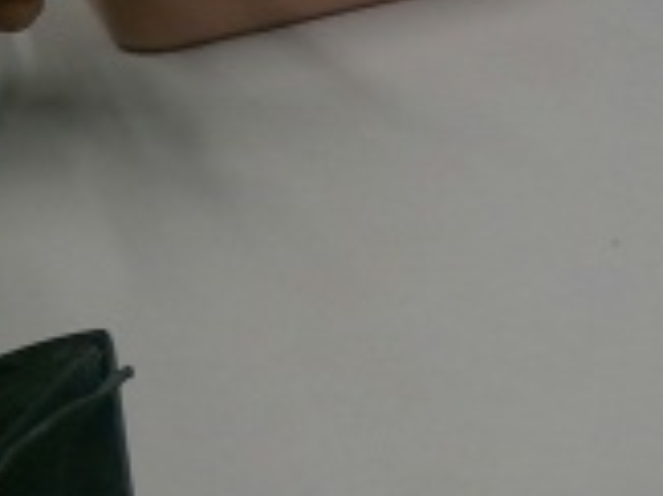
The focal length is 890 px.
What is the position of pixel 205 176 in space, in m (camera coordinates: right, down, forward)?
(-0.046, -0.026, 0.345)

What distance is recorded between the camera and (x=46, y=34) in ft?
1.601

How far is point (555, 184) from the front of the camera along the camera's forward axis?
0.312m

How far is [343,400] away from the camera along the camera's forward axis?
23.4 cm

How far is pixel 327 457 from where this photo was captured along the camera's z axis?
21.8 cm

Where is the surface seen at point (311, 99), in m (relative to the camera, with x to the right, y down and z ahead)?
(-0.007, -0.064, 0.392)

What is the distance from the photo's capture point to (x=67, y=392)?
81 mm

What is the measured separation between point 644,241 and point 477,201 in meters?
0.061

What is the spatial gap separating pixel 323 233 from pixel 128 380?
85 mm

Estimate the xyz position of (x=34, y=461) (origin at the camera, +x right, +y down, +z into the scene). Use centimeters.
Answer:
(-2.3, 1.7, 7.4)

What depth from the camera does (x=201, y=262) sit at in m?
0.299

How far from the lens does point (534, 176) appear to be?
0.318m

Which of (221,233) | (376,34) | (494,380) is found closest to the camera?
(494,380)

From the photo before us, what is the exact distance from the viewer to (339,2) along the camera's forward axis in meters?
0.469

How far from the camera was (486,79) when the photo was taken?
1.287ft

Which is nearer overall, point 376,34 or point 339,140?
point 339,140

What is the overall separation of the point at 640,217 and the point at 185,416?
0.523ft

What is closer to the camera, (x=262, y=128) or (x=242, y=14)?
(x=262, y=128)

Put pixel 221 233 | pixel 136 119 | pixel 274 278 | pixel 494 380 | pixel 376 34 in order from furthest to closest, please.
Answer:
1. pixel 376 34
2. pixel 136 119
3. pixel 221 233
4. pixel 274 278
5. pixel 494 380

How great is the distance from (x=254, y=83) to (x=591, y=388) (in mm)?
242

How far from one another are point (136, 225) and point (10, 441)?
25.5 centimetres

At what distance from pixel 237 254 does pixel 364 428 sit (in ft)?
0.311

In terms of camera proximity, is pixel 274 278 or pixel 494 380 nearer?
pixel 494 380
